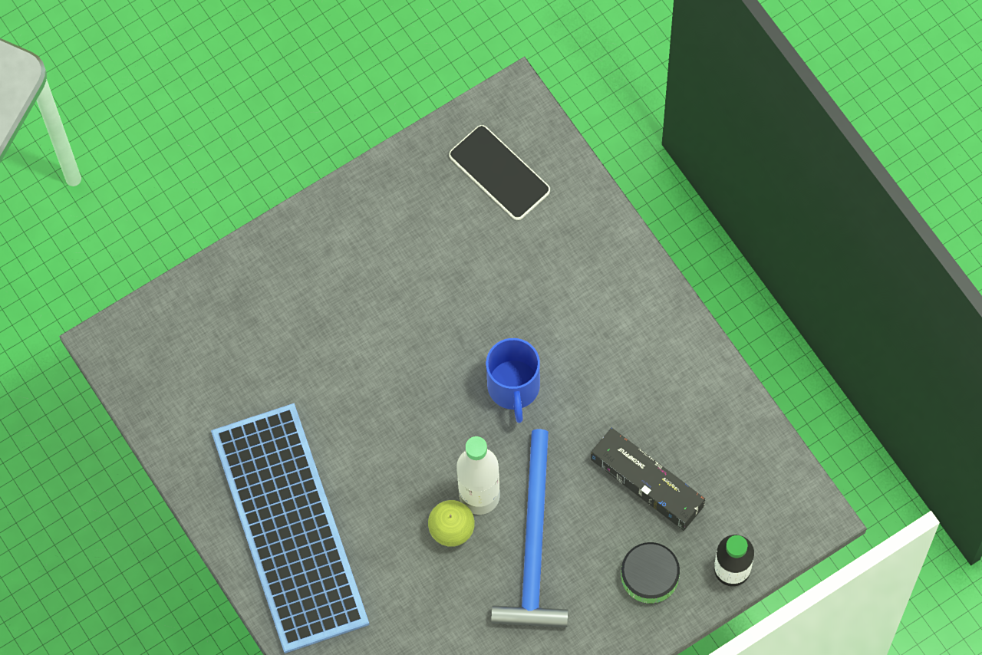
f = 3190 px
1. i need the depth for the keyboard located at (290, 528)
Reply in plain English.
Looks like 4.68 m.
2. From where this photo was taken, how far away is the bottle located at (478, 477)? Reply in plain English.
4.56 m, roughly.
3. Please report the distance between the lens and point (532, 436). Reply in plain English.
Its depth is about 4.72 m.
